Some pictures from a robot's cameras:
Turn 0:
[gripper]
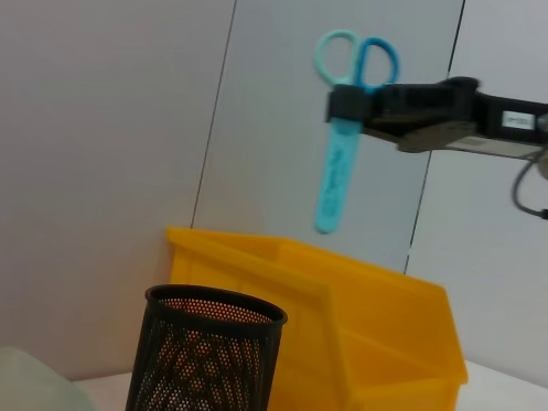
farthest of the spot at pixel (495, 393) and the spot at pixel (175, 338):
The spot at pixel (495, 393).
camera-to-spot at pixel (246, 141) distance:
614 millimetres.
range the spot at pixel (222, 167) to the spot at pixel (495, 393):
389 millimetres.
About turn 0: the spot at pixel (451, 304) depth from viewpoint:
865 millimetres.
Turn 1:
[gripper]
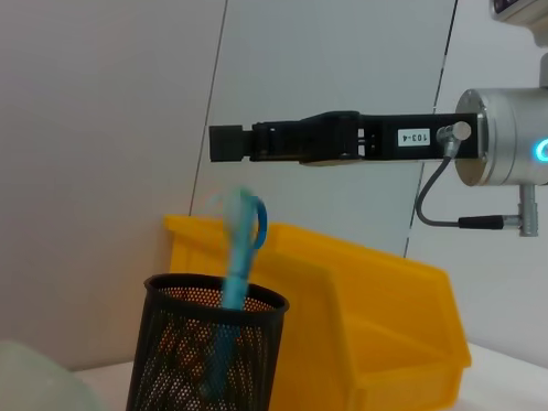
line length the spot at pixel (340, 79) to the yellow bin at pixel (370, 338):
289 millimetres.
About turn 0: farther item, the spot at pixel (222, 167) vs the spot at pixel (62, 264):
The spot at pixel (222, 167).
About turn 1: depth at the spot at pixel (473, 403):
607 millimetres.
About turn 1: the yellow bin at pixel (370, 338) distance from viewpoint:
553 millimetres.
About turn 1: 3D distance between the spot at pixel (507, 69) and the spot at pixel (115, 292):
562 millimetres.
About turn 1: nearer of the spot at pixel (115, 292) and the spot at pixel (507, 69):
The spot at pixel (115, 292).
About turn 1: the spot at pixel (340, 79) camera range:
708 millimetres.
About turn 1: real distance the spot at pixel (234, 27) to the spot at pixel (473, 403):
395 millimetres.
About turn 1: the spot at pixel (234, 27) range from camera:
575 millimetres.
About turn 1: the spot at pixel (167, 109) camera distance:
536 millimetres.
